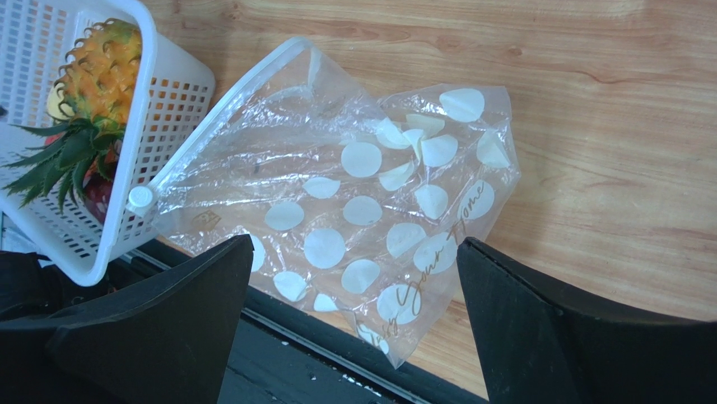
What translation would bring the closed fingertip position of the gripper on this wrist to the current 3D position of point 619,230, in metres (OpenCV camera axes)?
(0.176, 0.002, 0.086)

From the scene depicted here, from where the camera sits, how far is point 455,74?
27.5cm

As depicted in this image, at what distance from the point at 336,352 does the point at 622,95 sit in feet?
1.006

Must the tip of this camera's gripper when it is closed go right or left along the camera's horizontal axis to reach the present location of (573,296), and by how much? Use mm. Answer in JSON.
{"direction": "right", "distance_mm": 52}

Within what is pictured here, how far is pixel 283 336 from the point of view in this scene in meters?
0.371

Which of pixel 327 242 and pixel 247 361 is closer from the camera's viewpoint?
pixel 327 242

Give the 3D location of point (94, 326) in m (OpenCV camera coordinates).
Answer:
(-0.045, 0.022, 0.061)

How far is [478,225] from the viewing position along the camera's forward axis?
0.221 metres

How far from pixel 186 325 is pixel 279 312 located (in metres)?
0.292

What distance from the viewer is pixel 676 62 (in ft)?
0.711

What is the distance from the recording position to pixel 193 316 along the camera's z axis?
98 mm

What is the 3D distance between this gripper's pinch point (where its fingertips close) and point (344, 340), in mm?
222

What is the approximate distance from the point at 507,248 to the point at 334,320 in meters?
0.170

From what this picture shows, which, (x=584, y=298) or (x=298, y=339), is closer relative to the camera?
(x=584, y=298)

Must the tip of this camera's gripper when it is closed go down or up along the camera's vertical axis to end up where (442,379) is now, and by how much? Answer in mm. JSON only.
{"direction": "down", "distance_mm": 133}

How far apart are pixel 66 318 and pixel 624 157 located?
28.6 cm

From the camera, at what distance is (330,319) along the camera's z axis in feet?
1.125

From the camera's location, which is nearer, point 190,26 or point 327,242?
point 327,242

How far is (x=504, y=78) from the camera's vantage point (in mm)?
260

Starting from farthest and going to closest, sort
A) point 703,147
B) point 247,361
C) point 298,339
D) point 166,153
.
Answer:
1. point 247,361
2. point 298,339
3. point 166,153
4. point 703,147

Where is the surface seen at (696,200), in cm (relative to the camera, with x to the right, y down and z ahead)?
(20.9, 0.0, 21.8)

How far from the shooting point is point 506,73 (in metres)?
0.259

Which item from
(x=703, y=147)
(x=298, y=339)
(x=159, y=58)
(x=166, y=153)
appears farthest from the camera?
(x=298, y=339)

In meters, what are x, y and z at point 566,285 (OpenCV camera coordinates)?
(0.054, 0.022, 0.092)

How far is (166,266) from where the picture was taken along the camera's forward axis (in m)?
0.450

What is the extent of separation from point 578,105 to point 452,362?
8.46 inches

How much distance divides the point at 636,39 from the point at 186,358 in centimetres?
29.4
